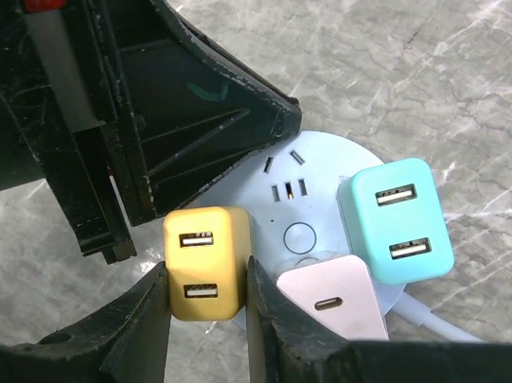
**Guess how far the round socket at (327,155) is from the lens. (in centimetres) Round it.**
The camera is 17 cm from the round socket at (327,155).

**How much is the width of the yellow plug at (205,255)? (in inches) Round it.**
About 1 in.

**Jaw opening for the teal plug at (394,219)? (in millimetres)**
It measures about 35 mm.

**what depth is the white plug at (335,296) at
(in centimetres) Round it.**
13 cm, roughly.

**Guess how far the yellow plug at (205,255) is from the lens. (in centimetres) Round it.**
13 cm from the camera.

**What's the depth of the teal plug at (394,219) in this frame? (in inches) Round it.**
It's 5 in away.

